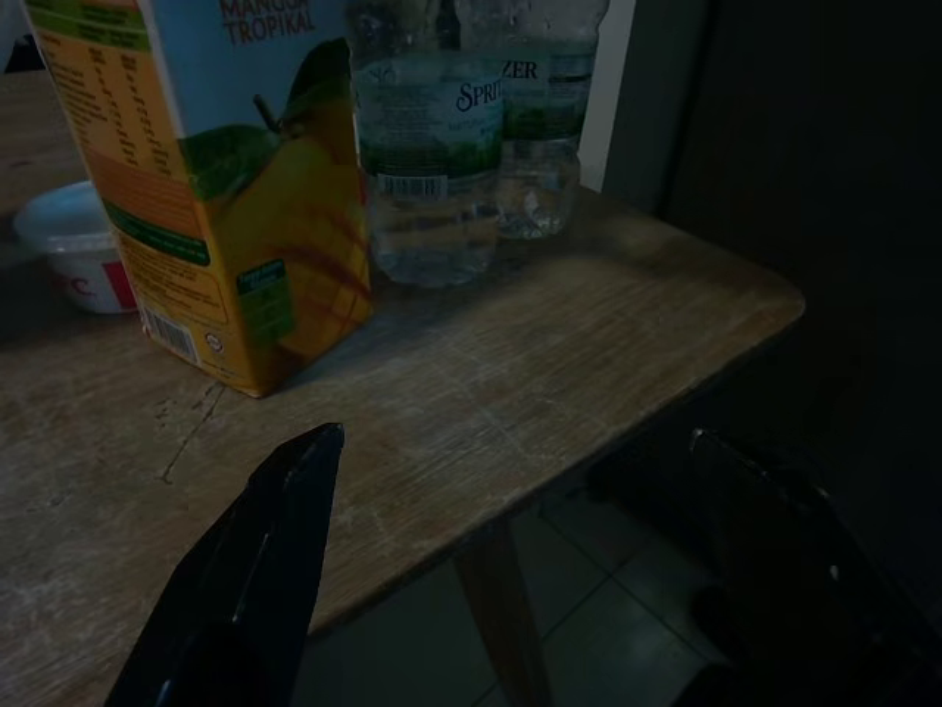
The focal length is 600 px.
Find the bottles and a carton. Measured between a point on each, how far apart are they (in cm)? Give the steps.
Bottles: pixel (427, 162), depth: about 29.3 cm
Carton: pixel (221, 193), depth: about 21.2 cm
Offset across the image: about 7.5 cm
Depth offset = 29.3 - 21.2 = 8.1 cm
Total distance = sqrt(offset across the image^2 + depth offset^2) = sqrt(7.5^2 + 8.1^2) = 11.0 cm
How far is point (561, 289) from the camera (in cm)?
34.3
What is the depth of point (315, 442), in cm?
9.4
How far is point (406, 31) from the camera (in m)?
0.255
